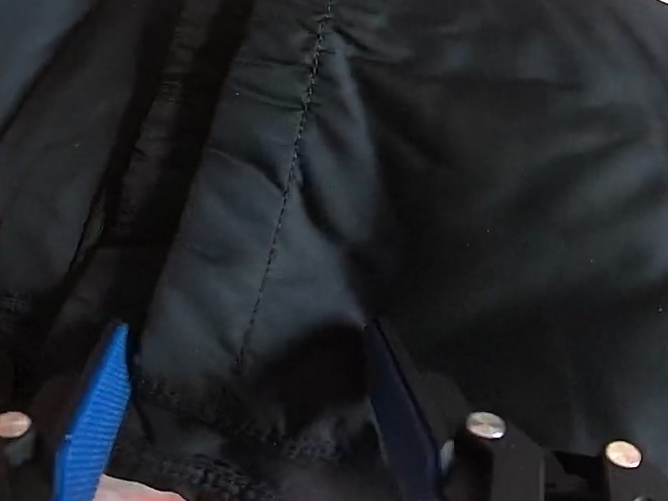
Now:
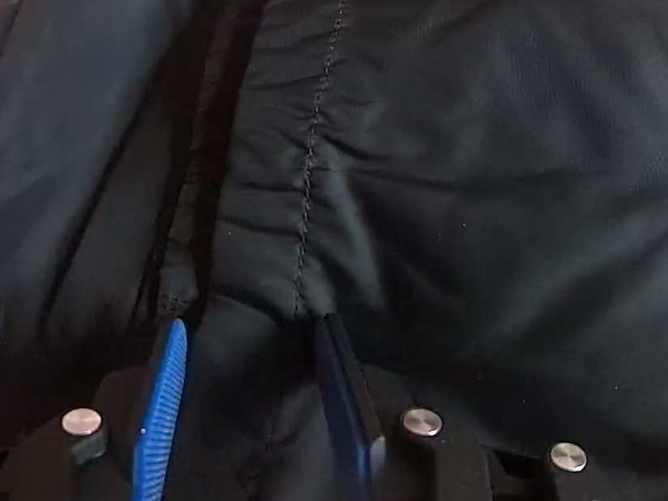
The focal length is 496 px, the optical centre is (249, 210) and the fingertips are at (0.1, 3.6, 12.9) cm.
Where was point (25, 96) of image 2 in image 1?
out of view
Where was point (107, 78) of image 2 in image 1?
[29, 30]
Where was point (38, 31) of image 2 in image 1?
out of view
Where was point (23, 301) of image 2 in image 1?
out of view
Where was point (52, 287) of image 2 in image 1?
out of view
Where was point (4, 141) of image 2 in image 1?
out of view
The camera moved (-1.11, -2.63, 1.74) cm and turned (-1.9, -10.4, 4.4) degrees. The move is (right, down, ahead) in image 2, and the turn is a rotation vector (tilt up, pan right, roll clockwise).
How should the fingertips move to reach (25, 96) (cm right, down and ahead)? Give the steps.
Match in image 1: out of view, so can't triangulate
Depth by eye: about 18.9 cm
Right of the camera: about -9.4 cm
Down from the camera: about -4.8 cm
Offset = (right, down, depth) - fingertips = (-9.4, -4.8, 18.9) - (0.1, 3.6, 12.9) = (-9.5, -8.4, 6.0) cm
Between the fingers? no
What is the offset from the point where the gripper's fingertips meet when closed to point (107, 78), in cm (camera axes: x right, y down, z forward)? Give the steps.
Match in image 1: (29, 30)
Lens distortion: too large to triangulate
Depth by eye: about 18.8 cm
Right of the camera: about -5.7 cm
Down from the camera: about -5.3 cm
Offset = (right, down, depth) - fingertips = (-5.7, -5.3, 18.8) - (0.1, 3.6, 12.9) = (-5.8, -8.9, 5.9) cm
Between the fingers? no
